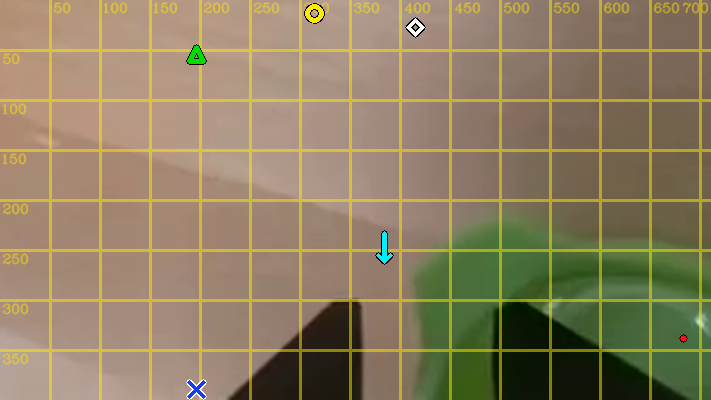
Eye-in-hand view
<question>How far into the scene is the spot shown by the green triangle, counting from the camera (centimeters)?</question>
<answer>12.7 centimetres.</answer>
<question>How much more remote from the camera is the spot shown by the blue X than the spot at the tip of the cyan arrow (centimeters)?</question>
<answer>2.3 centimetres.</answer>
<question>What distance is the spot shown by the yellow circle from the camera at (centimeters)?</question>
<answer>11.7 centimetres.</answer>
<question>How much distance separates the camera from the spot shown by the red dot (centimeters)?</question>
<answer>10.9 centimetres.</answer>
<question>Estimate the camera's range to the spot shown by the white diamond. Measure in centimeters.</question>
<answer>11.2 centimetres.</answer>
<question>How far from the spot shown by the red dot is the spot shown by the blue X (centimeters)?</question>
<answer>8.7 centimetres.</answer>
